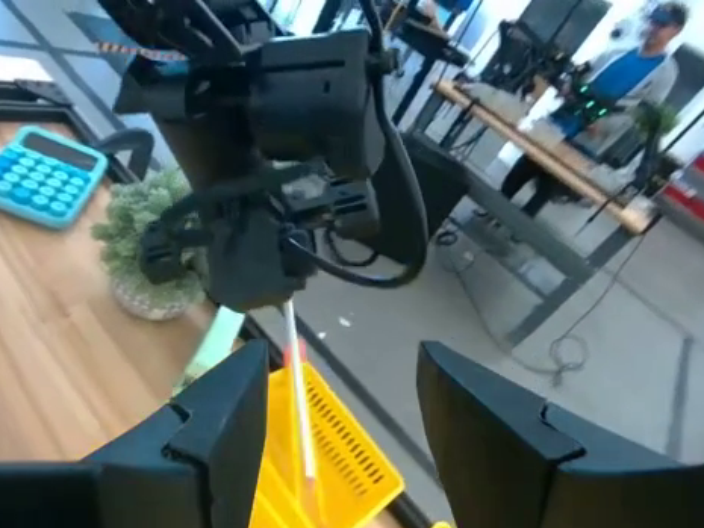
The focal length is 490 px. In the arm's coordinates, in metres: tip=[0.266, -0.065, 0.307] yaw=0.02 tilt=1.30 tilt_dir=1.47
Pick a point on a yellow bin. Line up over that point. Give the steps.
Yellow bin: pixel (300, 516)
Where the gripper would land: below the image
Error right in the image ≈ 0.108 m
Error up in the image ≈ 0.111 m
Image right, in the arm's axes = (cos(yaw), sin(yaw)) = (cos(0.02), sin(0.02)) = (1.000, 0.020)
Image up, in the arm's axes = (-sin(yaw), cos(yaw)) = (-0.020, 1.000)
Move = error right × image right + error up × image up = 0.108 × (1.000, 0.020) + 0.111 × (-0.020, 1.000) = (0.106, 0.113) m
New position = tip + move = (0.266, -0.065) + (0.106, 0.113) = (0.372, 0.048) m
Distance to move = √(0.106² + 0.113²) = 0.155 m
Lined up already (within 0.02 m)? 0.155 ≥ 0.02, so no
